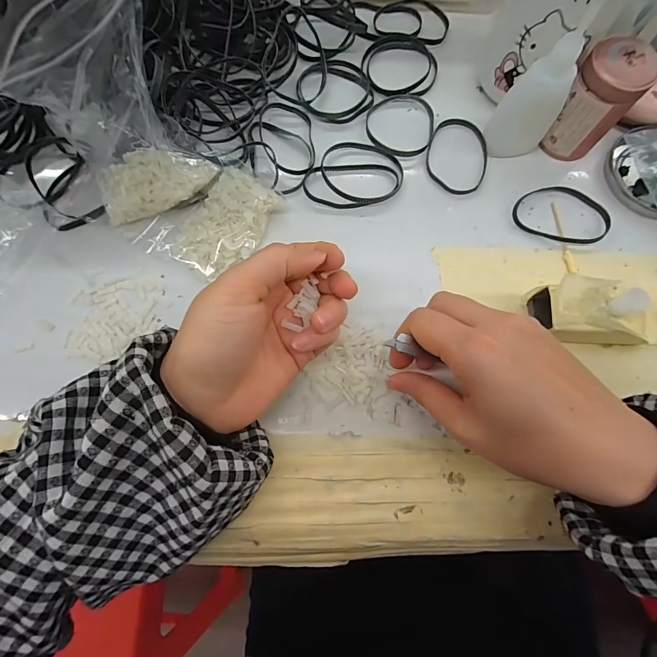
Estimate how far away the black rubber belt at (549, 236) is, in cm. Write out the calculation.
Edge pixels: (514, 204), (611, 227)
Real span ~ 7.6 cm
Span in the image = sqrt((611 - 514)**2 + (227 - 204)**2) = 100 px
Focal length ~ 350 px
Depth = focal length * real span / span in the image = 350 * 7.6 / 100 = 26.6 cm
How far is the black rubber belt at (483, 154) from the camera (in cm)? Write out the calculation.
Edge pixels: (457, 118), (457, 196)
Real span ~ 6.2 cm
Span in the image = 196 - 118 = 78 px
Depth = focal length * real span / span in the image = 350 * 6.2 / 78 = 27.8 cm
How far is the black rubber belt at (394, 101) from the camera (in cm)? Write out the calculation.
Edge pixels: (365, 126), (434, 126)
Real span ~ 5.6 cm
Span in the image = 434 - 365 = 69 px
Depth = focal length * real span / span in the image = 350 * 5.6 / 69 = 28.4 cm
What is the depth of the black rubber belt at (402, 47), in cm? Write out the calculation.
Edge pixels: (360, 67), (437, 67)
Real span ~ 6.6 cm
Span in the image = 437 - 360 = 77 px
Depth = focal length * real span / span in the image = 350 * 6.6 / 77 = 30.0 cm
